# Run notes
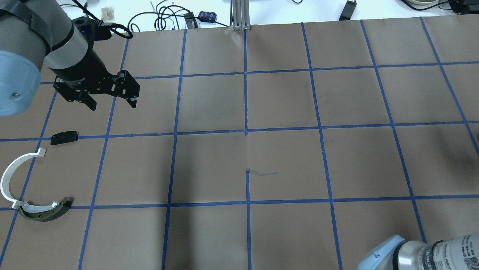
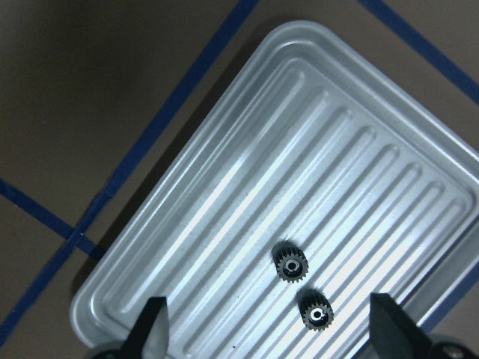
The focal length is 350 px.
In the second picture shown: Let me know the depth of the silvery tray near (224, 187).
23.2 cm
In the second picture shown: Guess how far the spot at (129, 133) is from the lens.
22.7 cm
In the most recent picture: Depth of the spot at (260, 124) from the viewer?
22.5 cm
